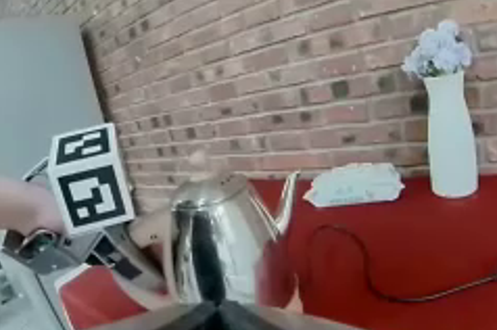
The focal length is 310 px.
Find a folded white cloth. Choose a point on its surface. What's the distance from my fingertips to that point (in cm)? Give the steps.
Where the fingertips would meet: at (198, 299), depth ≈ 10.7 cm
Folded white cloth: at (358, 184), depth ≈ 63.6 cm
Ahead = object depth − fingertip depth = 63.6 − 10.7 = 52.9 cm
Right of the fingertips ≈ 30.6 cm
Down from the fingertips ≈ 1.7 cm
Straight-line distance = √(ahead² + right² + down²) = √(52.9² + 30.6² + 1.7²) = 61.1 cm
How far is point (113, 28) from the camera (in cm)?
118.8
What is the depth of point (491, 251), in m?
0.36
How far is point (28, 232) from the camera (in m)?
0.29
